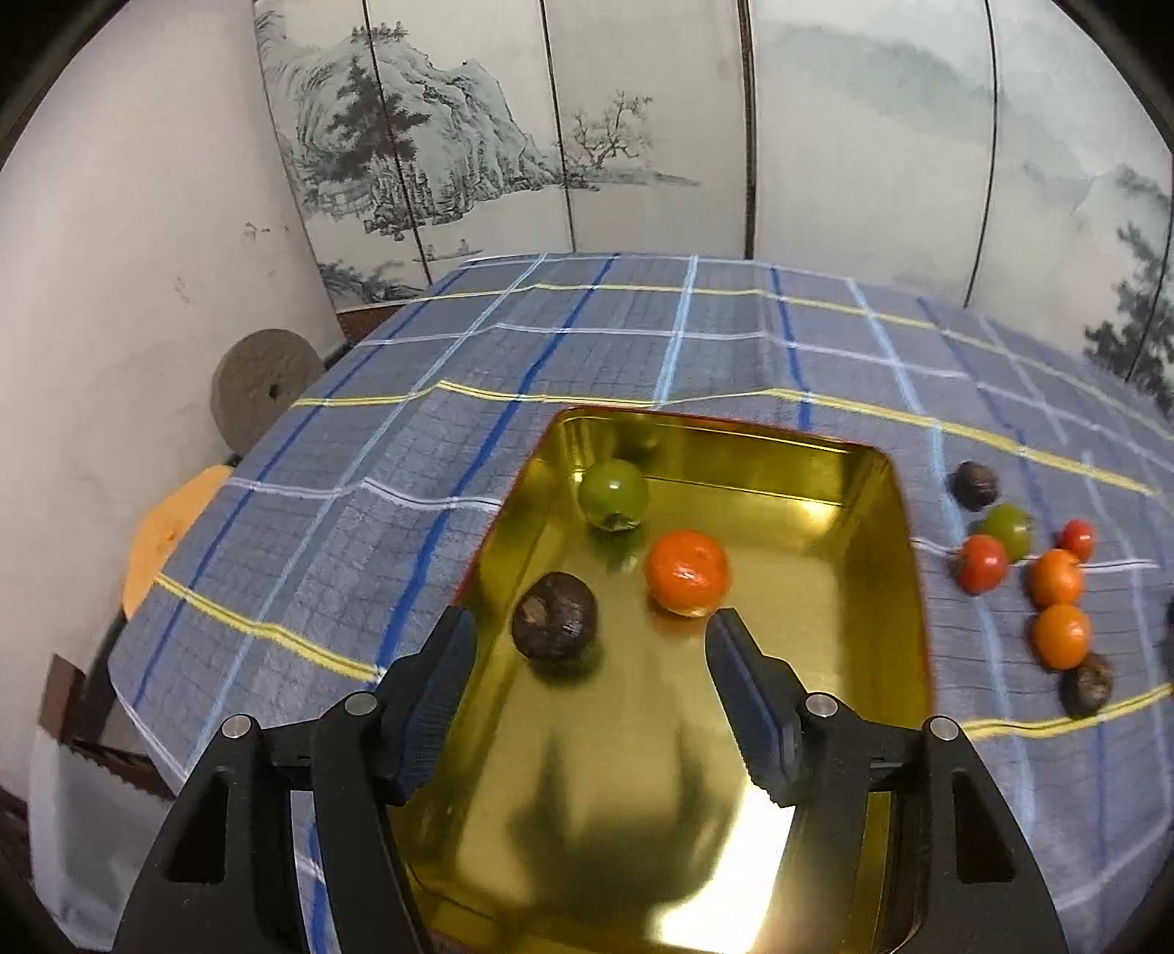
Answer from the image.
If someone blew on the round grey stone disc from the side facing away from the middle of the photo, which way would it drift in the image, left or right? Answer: Right
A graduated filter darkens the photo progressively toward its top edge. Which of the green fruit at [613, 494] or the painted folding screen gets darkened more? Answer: The painted folding screen
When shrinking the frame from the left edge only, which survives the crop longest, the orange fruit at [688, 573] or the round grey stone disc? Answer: The orange fruit
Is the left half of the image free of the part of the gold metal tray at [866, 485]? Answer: Yes
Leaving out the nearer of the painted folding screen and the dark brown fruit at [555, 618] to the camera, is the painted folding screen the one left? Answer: Yes
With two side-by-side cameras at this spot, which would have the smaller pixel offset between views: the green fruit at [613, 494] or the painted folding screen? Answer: The painted folding screen
